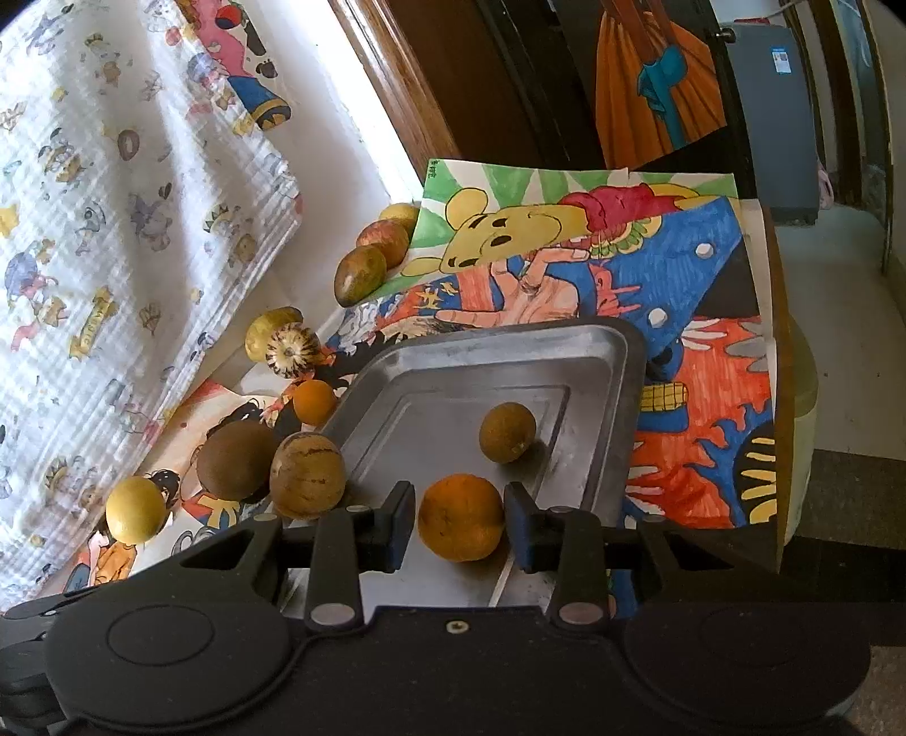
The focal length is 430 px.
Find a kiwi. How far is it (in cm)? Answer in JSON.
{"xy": [237, 456], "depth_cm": 25.8}
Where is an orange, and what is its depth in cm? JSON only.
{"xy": [460, 512], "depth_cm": 14.5}
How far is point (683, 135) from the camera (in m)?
0.761
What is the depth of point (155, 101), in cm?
28.7
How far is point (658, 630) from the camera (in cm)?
4.9
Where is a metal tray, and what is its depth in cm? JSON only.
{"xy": [407, 420], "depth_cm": 26.8}
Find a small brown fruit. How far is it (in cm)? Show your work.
Position in the image: (508, 428)
Endpoints: (486, 455), (527, 408)
Span in the image = sqrt((527 - 486)^2 + (455 - 408)^2) = 62 px
Actual span ≈ 2.9 cm
Depth = focal length * actual span / span in the image = 430 * 2.9 / 62 = 20.1 cm
